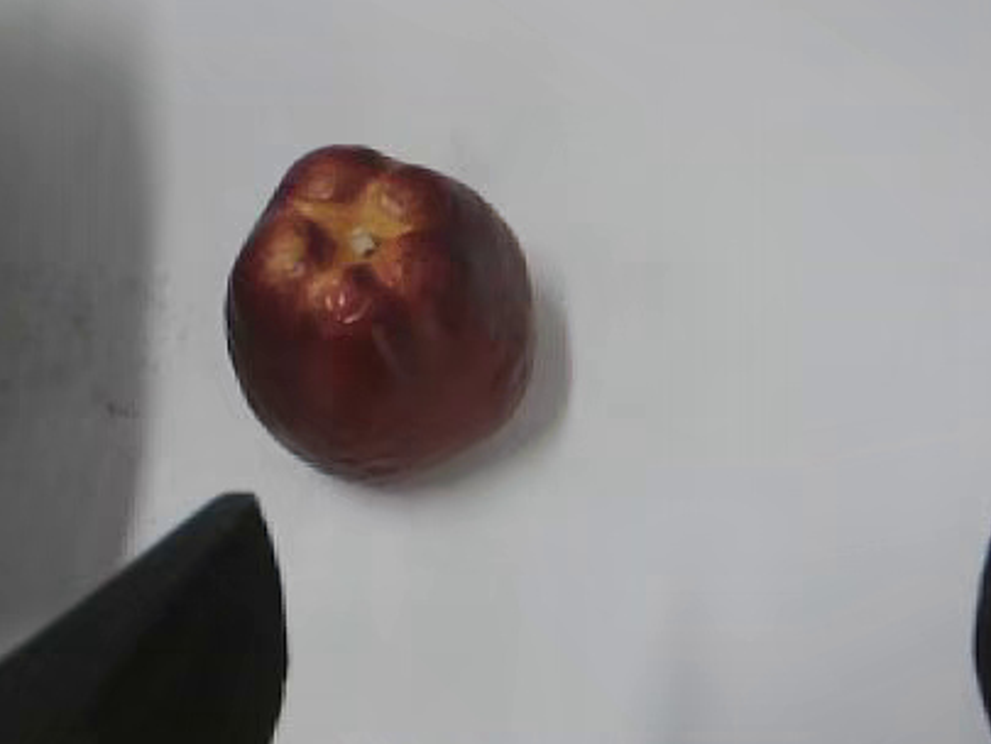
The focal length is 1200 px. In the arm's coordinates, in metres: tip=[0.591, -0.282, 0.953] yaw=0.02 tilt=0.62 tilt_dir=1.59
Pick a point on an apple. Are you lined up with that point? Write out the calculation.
Apple: at (380, 309)
Where the gripper would land if it went straight down: (628, 580)
Error right in the picture ≈ -0.046 m
Error up in the picture ≈ 0.050 m
Picture right, in the arm's axes = (cos(yaw), sin(yaw)) = (cos(0.02), sin(0.02)) = (1.000, 0.020)
Picture up, in the arm's axes = (-sin(yaw), cos(yaw)) = (-0.020, 1.000)
Move = error right × picture right + error up × picture up = -0.046 × (1.000, 0.020) + 0.050 × (-0.020, 1.000) = (-0.047, 0.049) m
Goal = tip + move = (0.591, -0.282) + (-0.047, 0.049) = (0.544, -0.233) m
Length of the move = √((-0.047)² + 0.049²) = 0.068 m
Lined up (within 0.02 m)? 0.068 ≥ 0.02, so no
